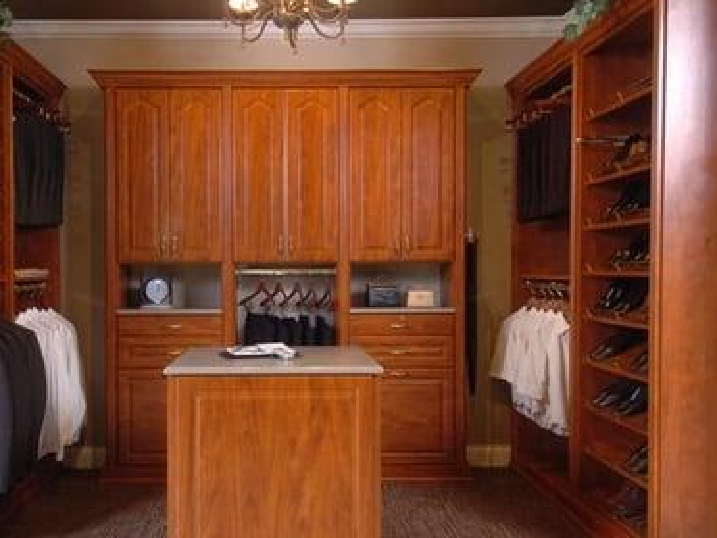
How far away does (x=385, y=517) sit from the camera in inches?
164

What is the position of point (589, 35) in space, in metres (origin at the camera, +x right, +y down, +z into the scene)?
(1.18, -1.20, 3.99)

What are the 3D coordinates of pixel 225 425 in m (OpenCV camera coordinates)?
(-0.52, 0.62, 2.92)

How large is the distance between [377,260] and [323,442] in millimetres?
2080

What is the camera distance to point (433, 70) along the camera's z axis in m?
5.21

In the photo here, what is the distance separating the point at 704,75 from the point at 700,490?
172cm

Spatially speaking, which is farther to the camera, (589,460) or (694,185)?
(589,460)

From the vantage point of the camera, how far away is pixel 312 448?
9.72 feet

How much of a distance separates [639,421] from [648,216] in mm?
943

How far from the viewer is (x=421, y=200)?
16.1ft

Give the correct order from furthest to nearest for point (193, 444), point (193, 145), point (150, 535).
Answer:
point (193, 145) → point (150, 535) → point (193, 444)

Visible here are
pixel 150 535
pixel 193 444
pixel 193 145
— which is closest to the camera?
pixel 193 444

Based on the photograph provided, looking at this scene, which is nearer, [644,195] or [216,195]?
[644,195]

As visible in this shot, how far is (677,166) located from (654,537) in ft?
5.10

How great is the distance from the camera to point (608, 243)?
13.8ft

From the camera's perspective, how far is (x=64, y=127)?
194 inches

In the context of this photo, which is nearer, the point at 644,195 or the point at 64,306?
the point at 644,195

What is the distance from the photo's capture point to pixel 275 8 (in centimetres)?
309

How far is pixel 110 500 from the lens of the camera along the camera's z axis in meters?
4.38

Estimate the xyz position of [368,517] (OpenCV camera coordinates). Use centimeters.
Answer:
(4, 99, 300)

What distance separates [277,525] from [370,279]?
103 inches

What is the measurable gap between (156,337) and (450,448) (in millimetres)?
2024

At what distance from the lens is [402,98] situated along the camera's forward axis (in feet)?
16.0
